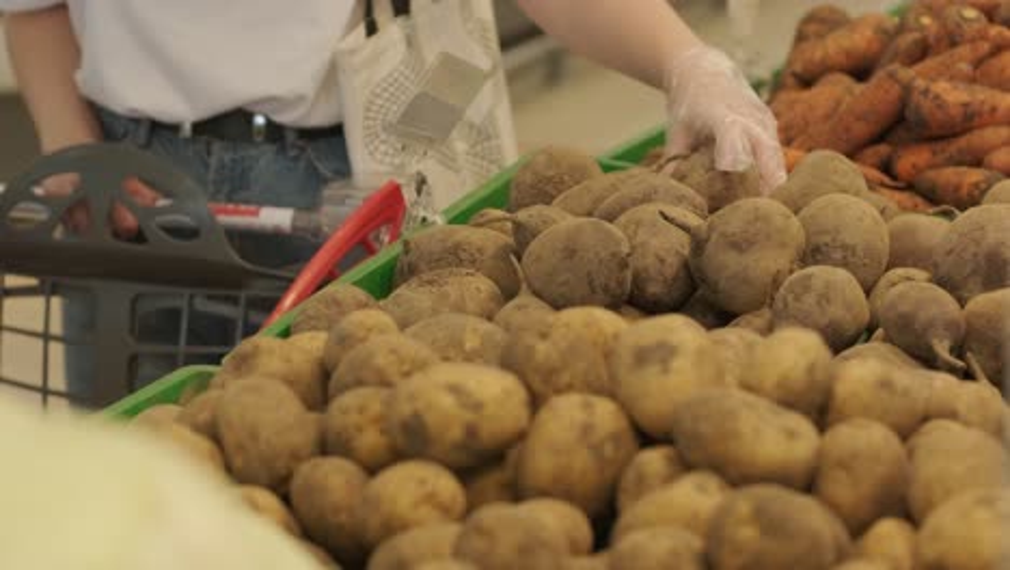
<question>Give the true size of the potato at [745, 439] along its longest axis. Give it in m. Format: JSON</question>
<answer>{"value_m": 0.10}</answer>
<question>the depth at the green plastic crate at [359, 275] (m)? Format: JSON</question>
<answer>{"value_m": 2.08}</answer>
<question>Does the plastic glove at [721, 115] stretch wider than 0.05 meters? Format: JSON</question>
<answer>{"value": true}</answer>
<question>In the real world, how wide is the potato at [745, 439] (m)? Format: JSON</question>
<answer>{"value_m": 0.06}</answer>
